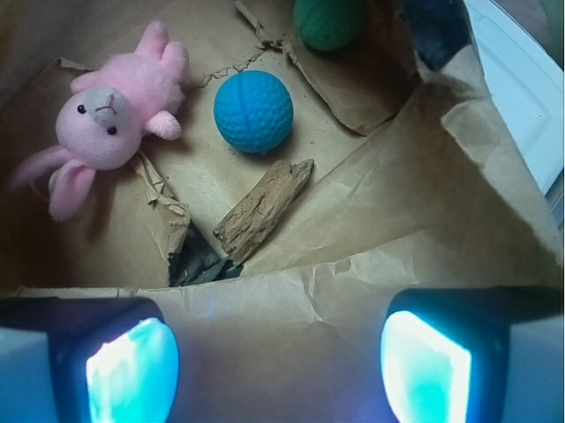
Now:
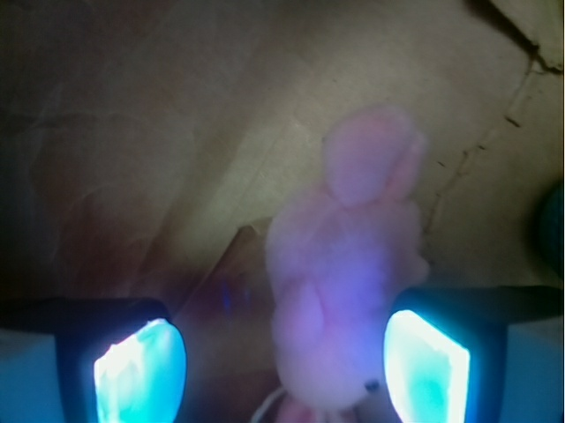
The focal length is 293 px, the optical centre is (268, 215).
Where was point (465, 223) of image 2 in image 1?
[189, 109]
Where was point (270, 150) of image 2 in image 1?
[106, 47]
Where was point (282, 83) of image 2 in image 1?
[126, 20]
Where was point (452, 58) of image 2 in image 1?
[213, 32]
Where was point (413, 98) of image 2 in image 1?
[186, 44]
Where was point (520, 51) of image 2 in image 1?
[253, 37]
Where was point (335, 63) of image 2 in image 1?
[156, 20]
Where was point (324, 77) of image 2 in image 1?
[148, 24]
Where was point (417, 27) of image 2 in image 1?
[202, 15]
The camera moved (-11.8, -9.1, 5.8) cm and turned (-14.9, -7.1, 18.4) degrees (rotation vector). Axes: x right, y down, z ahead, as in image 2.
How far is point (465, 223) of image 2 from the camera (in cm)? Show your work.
Match in image 1: (189, 109)
Lens distortion: too large to triangulate
Estimated depth ≈ 9.6 cm
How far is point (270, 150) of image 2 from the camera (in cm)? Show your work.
Match in image 1: (106, 47)
Lens distortion: too large to triangulate
Estimated depth ≈ 10.0 cm
